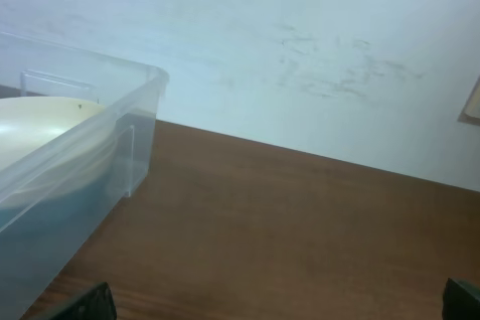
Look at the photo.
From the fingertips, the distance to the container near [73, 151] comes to 21.6cm.
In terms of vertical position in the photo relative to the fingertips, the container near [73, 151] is further up.
